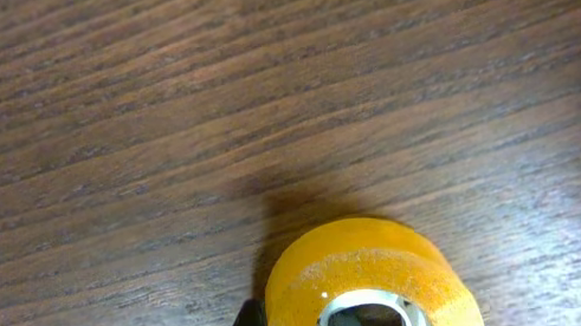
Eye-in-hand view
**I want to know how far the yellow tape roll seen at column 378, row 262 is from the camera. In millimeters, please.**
79 mm

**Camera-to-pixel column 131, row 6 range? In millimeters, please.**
84 mm

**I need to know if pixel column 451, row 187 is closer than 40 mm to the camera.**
No

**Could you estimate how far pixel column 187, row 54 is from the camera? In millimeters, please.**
86 mm

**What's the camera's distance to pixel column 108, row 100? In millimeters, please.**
88 mm

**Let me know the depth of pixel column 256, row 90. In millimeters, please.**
87 mm

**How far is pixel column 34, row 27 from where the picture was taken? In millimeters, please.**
85 mm

